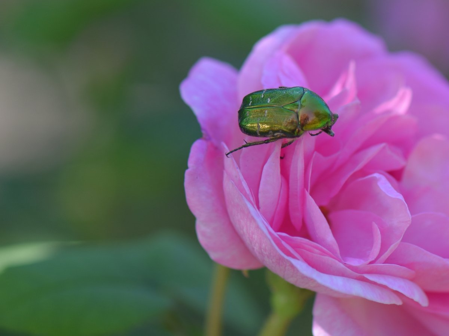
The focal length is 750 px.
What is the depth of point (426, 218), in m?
0.13
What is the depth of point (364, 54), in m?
0.15
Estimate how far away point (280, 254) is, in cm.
11.2
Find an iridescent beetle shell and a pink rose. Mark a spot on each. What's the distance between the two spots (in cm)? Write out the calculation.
Iridescent beetle shell: pixel (283, 115), depth: about 12.7 cm
Pink rose: pixel (363, 189), depth: about 12.8 cm
Gap in the image plane: about 1.9 cm
Depth gap = 12.8 - 12.7 = 0.1 cm
Total distance = sqrt(gap in the image plane^2 + depth gap^2) = sqrt(1.9^2 + 0.1^2) = 1.9 cm
